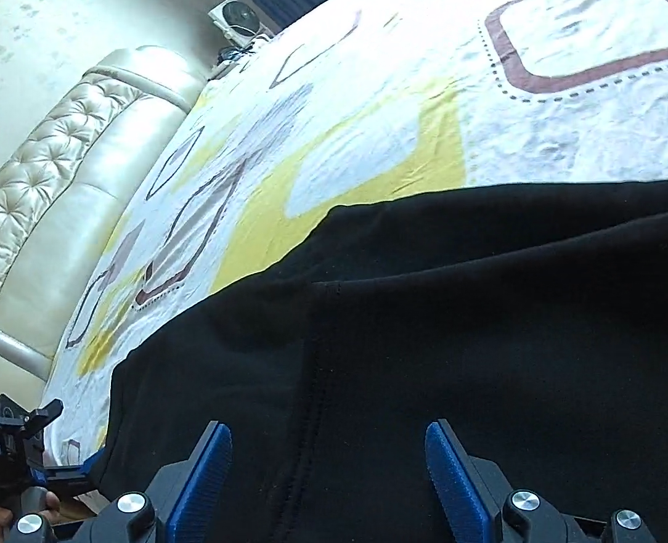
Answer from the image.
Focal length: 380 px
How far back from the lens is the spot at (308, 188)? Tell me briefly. Its depth is about 33.0 centimetres.
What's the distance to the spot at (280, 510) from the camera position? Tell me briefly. 13.5 centimetres or so.
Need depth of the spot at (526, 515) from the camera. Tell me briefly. I'd say 5.9 centimetres.
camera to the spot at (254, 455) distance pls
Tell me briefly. About 17.5 centimetres.
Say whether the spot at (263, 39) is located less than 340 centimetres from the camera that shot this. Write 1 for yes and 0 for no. 1
